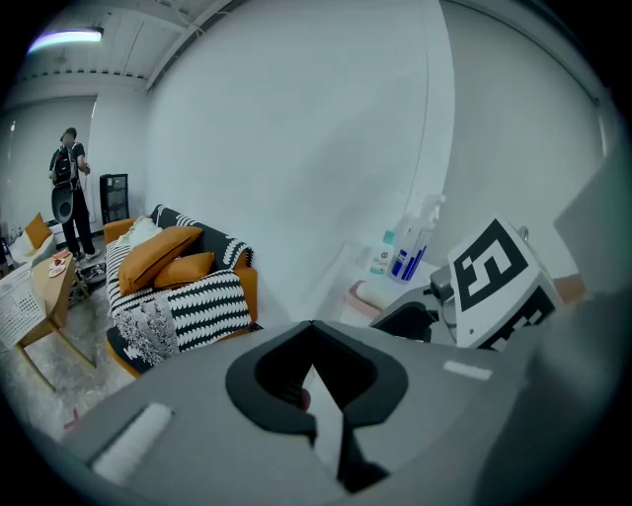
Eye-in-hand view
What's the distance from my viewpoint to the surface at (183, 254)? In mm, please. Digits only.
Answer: 683
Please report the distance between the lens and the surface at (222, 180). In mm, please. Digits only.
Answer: 680
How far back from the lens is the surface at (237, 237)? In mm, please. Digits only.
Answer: 733
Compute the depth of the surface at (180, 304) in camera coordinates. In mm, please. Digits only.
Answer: 375
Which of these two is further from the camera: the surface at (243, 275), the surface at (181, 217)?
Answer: surface at (181, 217)
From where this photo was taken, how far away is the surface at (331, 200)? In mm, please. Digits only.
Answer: 490
